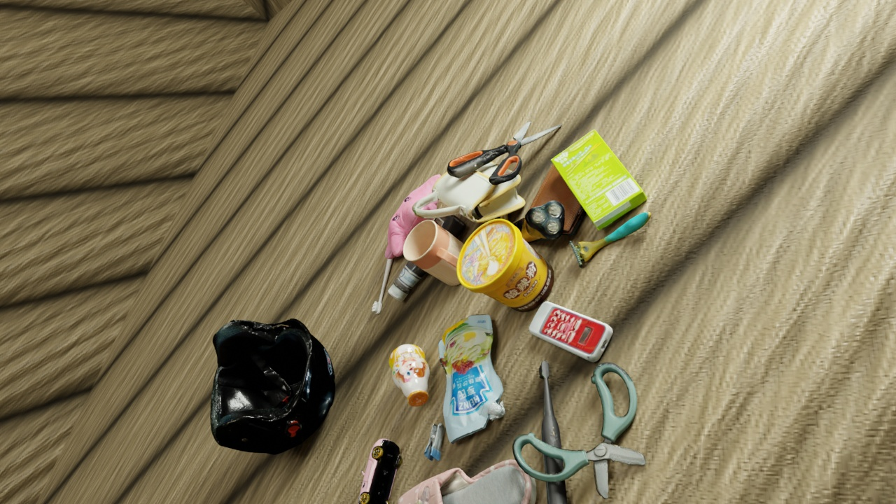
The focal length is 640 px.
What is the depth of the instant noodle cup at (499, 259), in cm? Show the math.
Edges: (462, 245), (552, 283)
True size across the view ~ 15.1 cm
Apparent size = sqrt((552 - 462)**2 + (283 - 245)**2) = 98 px
Depth = focal length * true size / apparent size = 640 * 15.1 / 98 = 98.6 cm
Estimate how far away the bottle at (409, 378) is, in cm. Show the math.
Edges: (403, 344), (420, 406)
True size across the view ~ 10.8 cm
Apparent size = sqrt((420 - 403)**2 + (406 - 344)**2) = 64 px
Depth = focal length * true size / apparent size = 640 * 10.8 / 64 = 108.0 cm
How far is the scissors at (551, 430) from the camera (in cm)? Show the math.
Edges: (606, 362), (606, 498)
True size across the view ~ 17.1 cm
Apparent size = 498 - 362 = 136 px
Depth = focal length * true size / apparent size = 640 * 17.1 / 136 = 80.5 cm
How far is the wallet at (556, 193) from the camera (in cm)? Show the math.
Edges: (540, 185), (582, 219)
True size across the view ~ 8.8 cm
Apparent size = sqrt((582 - 540)**2 + (219 - 185)**2) = 54 px
Depth = focal length * true size / apparent size = 640 * 8.8 / 54 = 104.3 cm
